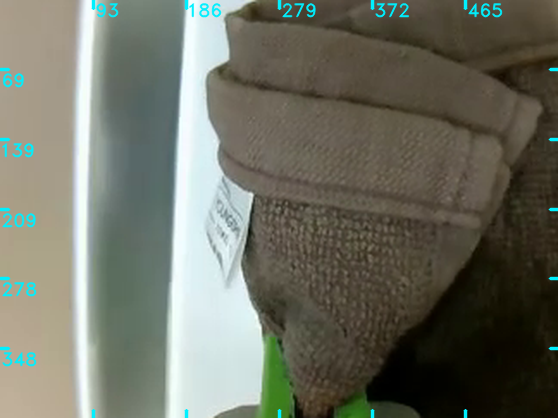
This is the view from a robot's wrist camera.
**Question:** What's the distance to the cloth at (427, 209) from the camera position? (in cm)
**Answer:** Approximately 11.5cm

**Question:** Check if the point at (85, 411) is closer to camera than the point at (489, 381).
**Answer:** No

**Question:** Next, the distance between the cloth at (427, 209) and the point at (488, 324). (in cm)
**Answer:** Approximately 3.8cm

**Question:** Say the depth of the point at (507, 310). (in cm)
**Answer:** Approximately 13.3cm

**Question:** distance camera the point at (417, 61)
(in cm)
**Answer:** Approximately 11.4cm

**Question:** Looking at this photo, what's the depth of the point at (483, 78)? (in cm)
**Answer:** Approximately 11.5cm

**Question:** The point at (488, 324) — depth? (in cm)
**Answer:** Approximately 13.4cm

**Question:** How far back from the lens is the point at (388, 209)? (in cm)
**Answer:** Approximately 11.5cm

